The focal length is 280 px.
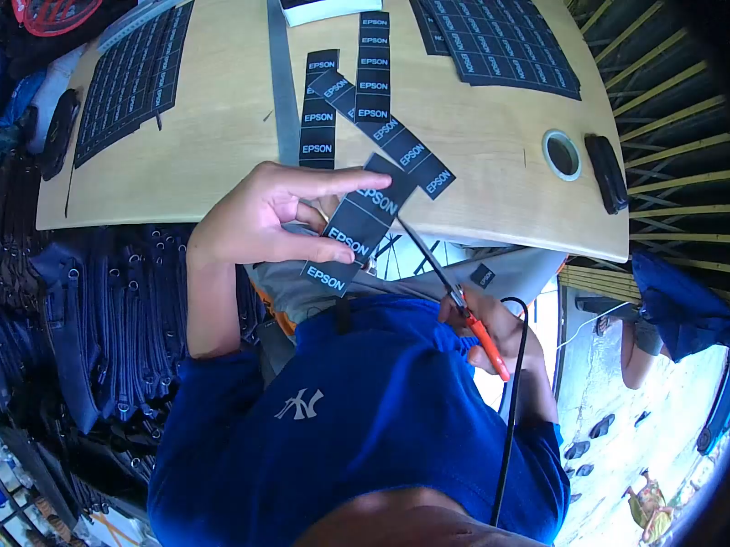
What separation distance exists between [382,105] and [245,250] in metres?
0.222

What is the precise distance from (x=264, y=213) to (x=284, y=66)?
0.243 meters

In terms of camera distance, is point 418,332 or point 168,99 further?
point 418,332

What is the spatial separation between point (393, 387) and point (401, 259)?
0.771 metres

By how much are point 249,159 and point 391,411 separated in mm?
302

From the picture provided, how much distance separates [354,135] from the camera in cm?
27.8

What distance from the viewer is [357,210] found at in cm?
19.8

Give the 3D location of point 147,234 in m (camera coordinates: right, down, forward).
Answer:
(-0.524, -0.098, 0.527)

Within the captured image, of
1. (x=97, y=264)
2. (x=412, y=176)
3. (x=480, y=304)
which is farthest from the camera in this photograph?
(x=97, y=264)

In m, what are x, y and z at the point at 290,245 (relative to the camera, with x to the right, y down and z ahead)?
(-0.052, -0.020, 0.192)

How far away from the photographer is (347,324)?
479 millimetres

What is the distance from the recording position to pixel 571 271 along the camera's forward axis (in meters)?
0.916

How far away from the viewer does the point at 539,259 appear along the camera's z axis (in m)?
0.521

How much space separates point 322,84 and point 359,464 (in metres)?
0.375

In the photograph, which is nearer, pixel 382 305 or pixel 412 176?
pixel 412 176

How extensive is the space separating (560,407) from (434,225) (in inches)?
57.58

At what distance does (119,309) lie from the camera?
41.9cm

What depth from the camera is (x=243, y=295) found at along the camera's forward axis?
84.6 centimetres

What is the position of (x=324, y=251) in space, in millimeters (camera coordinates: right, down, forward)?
(-29, -16, 200)

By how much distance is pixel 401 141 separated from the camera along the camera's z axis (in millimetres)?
277

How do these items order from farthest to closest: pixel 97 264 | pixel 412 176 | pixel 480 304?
pixel 97 264 → pixel 412 176 → pixel 480 304

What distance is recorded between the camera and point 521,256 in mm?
529
